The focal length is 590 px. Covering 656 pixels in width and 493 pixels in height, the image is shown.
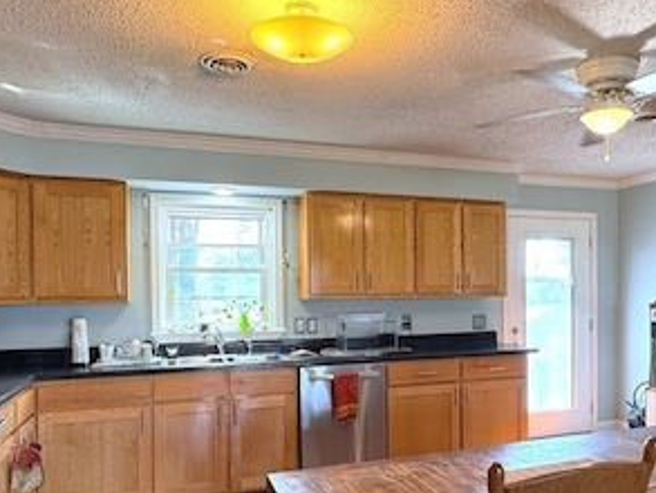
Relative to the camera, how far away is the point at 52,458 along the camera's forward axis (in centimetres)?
348

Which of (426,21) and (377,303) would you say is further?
(377,303)

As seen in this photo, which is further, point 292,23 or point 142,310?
point 142,310

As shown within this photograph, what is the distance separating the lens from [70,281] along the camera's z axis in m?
3.87

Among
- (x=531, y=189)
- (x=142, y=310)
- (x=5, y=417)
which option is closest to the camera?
(x=5, y=417)

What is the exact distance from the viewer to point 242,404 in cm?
380

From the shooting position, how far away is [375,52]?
264 cm

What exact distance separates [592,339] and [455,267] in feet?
5.68

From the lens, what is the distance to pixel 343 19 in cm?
232

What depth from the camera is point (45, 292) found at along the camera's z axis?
150 inches

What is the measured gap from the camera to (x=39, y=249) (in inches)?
151

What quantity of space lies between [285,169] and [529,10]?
7.63 ft

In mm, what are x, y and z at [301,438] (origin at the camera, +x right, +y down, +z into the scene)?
(-162, 1278, 3854)

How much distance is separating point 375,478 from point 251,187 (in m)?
2.69

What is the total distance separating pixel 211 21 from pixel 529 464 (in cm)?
201

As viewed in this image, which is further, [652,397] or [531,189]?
[531,189]

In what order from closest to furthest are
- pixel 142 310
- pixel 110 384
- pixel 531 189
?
pixel 110 384 → pixel 142 310 → pixel 531 189

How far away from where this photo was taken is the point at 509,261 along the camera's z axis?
16.7ft

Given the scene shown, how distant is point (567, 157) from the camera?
4522 mm

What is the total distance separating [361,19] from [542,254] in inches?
140

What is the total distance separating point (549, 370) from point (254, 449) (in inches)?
111

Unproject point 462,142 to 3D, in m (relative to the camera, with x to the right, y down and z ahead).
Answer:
(0.95, -0.70, 4.15)

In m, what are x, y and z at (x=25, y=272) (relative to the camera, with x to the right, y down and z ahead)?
(-1.80, 0.18, 3.79)
